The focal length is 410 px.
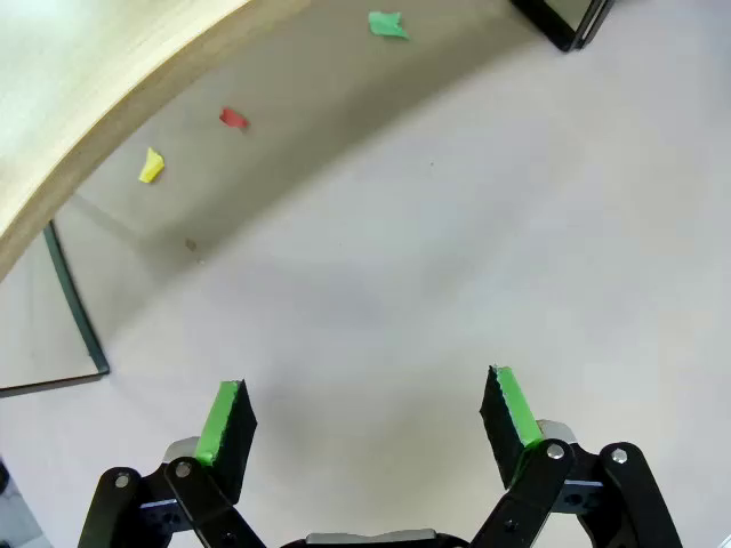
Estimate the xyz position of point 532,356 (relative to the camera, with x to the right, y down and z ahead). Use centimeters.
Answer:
(9.6, 4.5, 22.7)

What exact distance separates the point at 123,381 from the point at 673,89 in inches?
18.02

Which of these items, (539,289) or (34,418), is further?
(34,418)

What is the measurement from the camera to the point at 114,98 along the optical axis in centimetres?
9.2

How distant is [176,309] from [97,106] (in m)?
0.18

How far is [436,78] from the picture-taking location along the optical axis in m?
0.24

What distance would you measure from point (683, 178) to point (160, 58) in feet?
1.00

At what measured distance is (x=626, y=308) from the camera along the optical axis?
0.22m

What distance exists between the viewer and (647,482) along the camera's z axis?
0.07 meters

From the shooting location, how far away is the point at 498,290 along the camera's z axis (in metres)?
0.23

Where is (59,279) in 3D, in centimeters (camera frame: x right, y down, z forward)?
(-24.5, -0.1, 26.5)

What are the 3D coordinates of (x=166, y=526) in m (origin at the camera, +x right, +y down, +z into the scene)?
(-0.053, 0.065, 0.087)

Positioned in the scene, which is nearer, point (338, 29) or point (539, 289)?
point (539, 289)

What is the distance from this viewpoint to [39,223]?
10.8 centimetres

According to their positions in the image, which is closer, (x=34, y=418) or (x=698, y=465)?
(x=698, y=465)

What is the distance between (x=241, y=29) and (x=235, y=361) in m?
0.20

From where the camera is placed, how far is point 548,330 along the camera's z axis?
0.744ft

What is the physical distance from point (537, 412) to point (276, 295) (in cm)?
17.2

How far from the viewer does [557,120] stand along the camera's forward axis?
23.4 centimetres

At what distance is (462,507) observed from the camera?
0.22 m
